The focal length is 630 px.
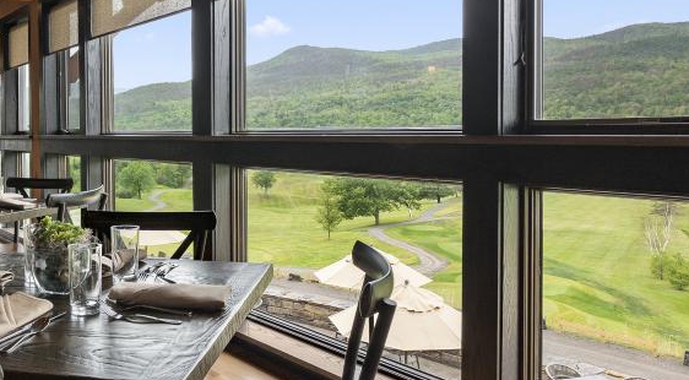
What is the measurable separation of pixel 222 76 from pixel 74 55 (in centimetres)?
249

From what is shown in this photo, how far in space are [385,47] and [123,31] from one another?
2.56 m

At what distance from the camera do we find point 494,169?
2.11 m

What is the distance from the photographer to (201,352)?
1.20 meters

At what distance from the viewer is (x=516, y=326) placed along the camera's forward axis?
7.12 feet

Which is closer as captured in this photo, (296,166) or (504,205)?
(504,205)

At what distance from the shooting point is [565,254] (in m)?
2.14

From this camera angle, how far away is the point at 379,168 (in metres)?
2.49

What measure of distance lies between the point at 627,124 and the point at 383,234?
3.66 feet

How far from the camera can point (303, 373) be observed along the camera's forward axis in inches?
112

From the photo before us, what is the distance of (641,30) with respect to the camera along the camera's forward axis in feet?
6.33

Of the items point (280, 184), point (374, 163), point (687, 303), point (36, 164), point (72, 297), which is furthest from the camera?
point (36, 164)

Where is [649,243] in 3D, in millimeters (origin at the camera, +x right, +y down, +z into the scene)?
(854, 145, 1956)

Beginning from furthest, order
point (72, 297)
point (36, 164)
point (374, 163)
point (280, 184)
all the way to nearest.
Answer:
point (36, 164) > point (280, 184) > point (374, 163) > point (72, 297)

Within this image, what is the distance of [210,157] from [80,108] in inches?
84.0

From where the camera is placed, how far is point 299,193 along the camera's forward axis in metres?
3.08

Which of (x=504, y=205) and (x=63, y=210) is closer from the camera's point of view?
(x=504, y=205)

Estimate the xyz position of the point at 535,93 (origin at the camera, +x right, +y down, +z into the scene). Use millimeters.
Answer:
(605, -316, 2121)

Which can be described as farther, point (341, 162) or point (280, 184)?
point (280, 184)

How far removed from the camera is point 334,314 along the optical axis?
3009mm

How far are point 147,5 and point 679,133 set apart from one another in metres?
3.17

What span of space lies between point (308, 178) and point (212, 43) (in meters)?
0.95

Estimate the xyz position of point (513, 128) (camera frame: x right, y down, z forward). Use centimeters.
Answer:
(54, -21, 213)
